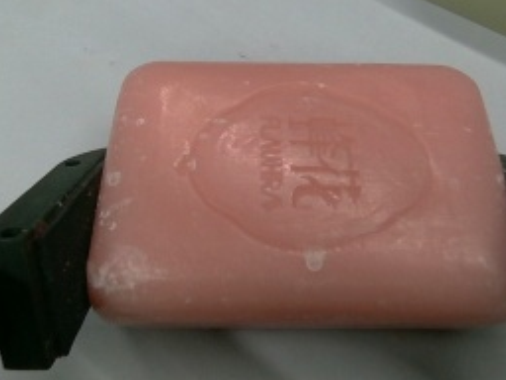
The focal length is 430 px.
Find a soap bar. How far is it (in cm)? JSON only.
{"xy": [305, 206], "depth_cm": 7.0}
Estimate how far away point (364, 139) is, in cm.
7.6
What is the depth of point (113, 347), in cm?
9.1
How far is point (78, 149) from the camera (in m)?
0.113
